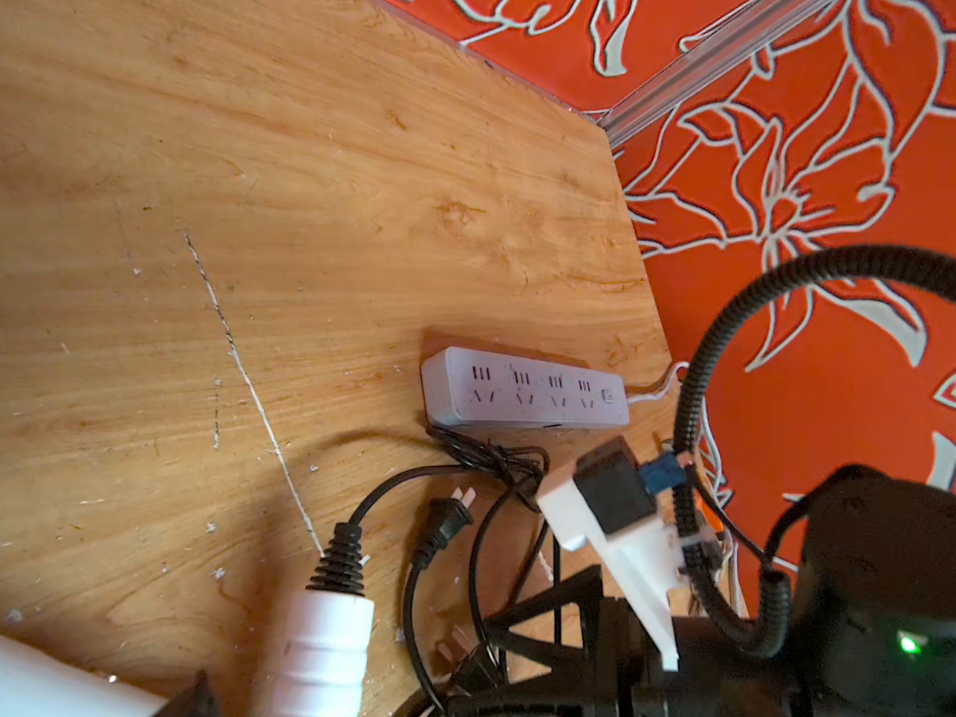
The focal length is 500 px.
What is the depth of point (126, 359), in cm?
20.4
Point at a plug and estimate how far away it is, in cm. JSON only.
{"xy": [449, 513], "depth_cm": 29.3}
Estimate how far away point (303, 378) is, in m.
0.260
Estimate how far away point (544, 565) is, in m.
0.370
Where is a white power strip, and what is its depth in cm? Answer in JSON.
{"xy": [478, 386], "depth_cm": 31.9}
